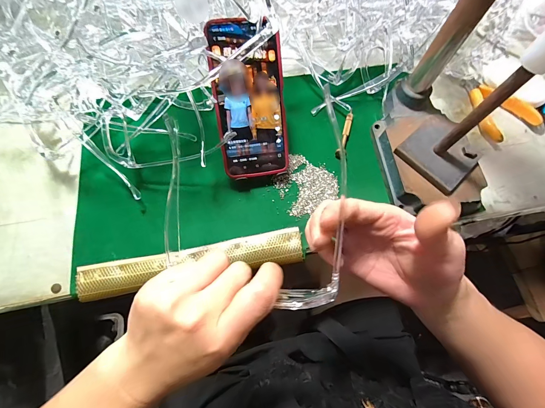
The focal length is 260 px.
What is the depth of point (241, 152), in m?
0.30
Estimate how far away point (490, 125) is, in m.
0.39
